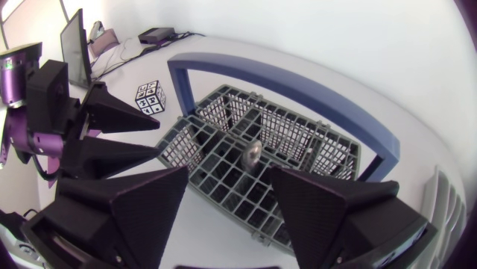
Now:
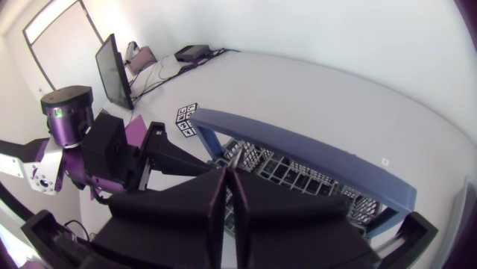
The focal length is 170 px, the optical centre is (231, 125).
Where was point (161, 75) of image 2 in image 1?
[123, 56]
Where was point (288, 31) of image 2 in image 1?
[258, 18]
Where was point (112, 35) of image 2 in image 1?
[80, 10]
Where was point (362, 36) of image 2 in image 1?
[332, 30]
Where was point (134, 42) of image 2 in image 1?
[100, 22]
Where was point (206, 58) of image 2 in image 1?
[170, 41]
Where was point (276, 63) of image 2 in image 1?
[241, 49]
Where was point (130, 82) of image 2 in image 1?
[91, 63]
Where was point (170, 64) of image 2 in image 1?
[132, 46]
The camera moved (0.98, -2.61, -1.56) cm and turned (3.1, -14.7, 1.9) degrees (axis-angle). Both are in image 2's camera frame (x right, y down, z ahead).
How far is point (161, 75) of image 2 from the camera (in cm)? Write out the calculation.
In image 1: (123, 56)
Lens distortion: too large to triangulate
Estimated depth ~ 92.9 cm
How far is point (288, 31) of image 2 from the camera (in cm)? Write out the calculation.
In image 1: (258, 18)
Lens distortion: too large to triangulate
Estimated depth ~ 51.3 cm
